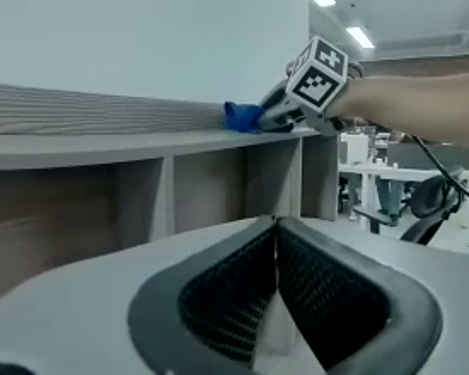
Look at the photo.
depth of the cloth near (243, 114) Answer: 43.3 centimetres
What's the depth to the surface at (355, 143)? Answer: 268.0 centimetres
Give me the direct distance from the surface at (345, 202) to the cloth near (243, 114). Answer: 343.1 centimetres
Could you estimate how far the surface at (345, 202) is from the camera? Answer: 349.6 centimetres
Could you figure out which of the surface at (326, 83) and the surface at (335, 14) is farther away? Answer: the surface at (335, 14)
Assess if the surface at (143, 208) is at a larger distance from the camera than the surface at (275, 162). Yes or no? Answer: no
